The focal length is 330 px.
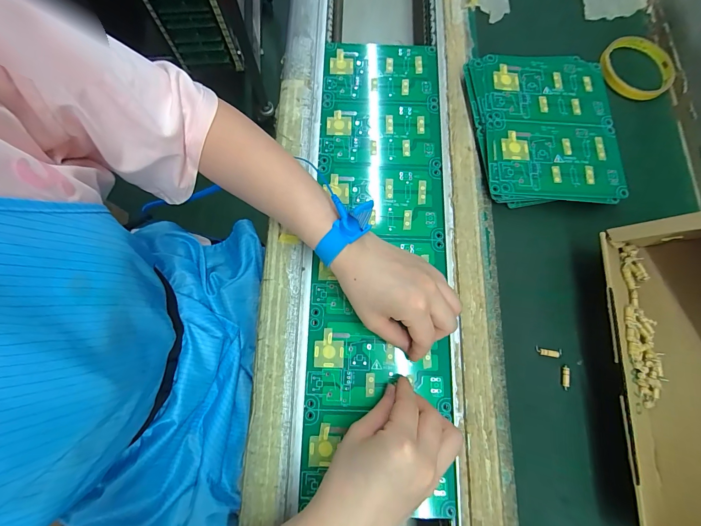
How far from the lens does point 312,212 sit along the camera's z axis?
0.941 feet

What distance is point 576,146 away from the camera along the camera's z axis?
34.5cm

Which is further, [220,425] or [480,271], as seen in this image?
[220,425]

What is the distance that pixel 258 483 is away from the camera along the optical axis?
0.281 meters

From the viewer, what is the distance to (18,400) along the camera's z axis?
0.553 ft

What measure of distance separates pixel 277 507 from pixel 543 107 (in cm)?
46.8

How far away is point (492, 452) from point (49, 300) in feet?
1.141

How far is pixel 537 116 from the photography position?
352 millimetres

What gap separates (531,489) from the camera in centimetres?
28.3

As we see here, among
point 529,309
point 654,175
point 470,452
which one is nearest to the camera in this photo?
point 470,452

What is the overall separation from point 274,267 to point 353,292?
92mm

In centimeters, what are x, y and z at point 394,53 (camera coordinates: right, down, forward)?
(5.5, -26.0, 40.8)

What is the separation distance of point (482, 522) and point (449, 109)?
1.335ft

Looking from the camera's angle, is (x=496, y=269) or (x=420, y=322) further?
(x=496, y=269)

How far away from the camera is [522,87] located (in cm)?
36.1

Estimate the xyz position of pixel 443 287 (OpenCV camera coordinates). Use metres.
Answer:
(0.082, 0.022, 0.287)

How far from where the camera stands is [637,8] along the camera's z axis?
0.421 metres

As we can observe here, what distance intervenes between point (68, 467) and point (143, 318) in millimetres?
107

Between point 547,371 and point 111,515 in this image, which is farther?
point 111,515

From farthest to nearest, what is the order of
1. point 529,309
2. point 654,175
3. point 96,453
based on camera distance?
point 654,175
point 529,309
point 96,453

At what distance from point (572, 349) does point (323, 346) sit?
0.780ft

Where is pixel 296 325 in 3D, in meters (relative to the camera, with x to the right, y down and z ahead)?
(-0.051, 0.060, 0.315)

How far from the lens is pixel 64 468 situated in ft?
0.667
